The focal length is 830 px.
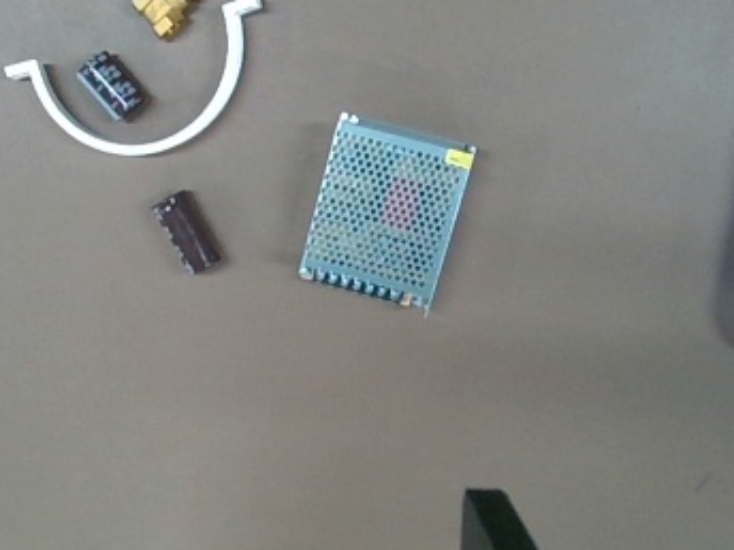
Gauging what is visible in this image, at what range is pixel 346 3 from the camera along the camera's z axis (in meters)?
0.608

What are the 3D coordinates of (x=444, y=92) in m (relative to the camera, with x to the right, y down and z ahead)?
(0.057, -0.137, 0.624)

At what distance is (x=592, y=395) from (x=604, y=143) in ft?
0.640

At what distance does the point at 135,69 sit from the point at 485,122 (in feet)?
0.884

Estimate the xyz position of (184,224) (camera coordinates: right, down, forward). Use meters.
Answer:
(-0.138, -0.038, 0.616)

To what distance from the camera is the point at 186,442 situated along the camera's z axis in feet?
2.205

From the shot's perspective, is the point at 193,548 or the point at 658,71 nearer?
the point at 658,71

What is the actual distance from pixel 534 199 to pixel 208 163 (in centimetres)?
25.0

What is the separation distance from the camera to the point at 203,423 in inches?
26.35

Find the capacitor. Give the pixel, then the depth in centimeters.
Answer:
[112, 86], 58.9 centimeters

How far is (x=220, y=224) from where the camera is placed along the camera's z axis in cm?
63.8

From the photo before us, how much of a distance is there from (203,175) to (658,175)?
0.343 meters

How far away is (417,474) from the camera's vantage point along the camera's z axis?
26.87 inches

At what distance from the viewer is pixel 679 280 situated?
2.157 feet

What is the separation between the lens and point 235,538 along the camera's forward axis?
68.9 centimetres

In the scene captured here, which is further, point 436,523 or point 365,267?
point 436,523

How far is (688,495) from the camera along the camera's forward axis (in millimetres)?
692
